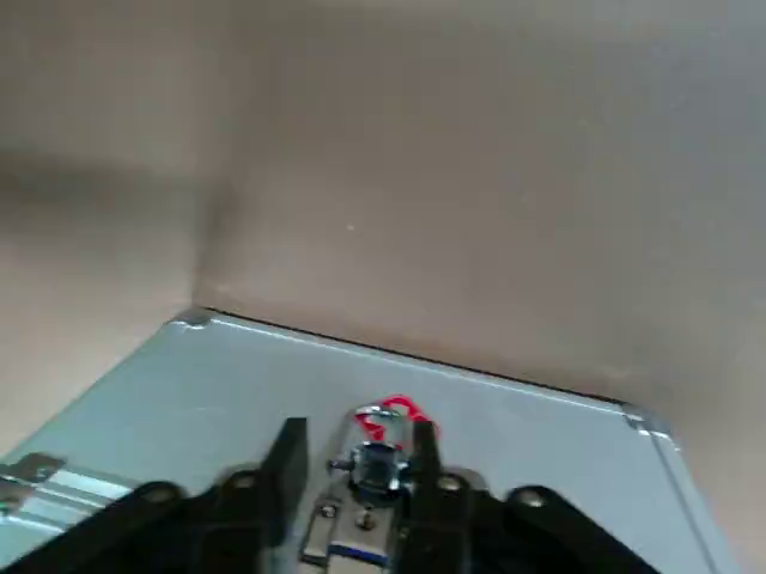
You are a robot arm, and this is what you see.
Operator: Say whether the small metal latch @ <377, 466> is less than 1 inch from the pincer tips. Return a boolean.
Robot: True
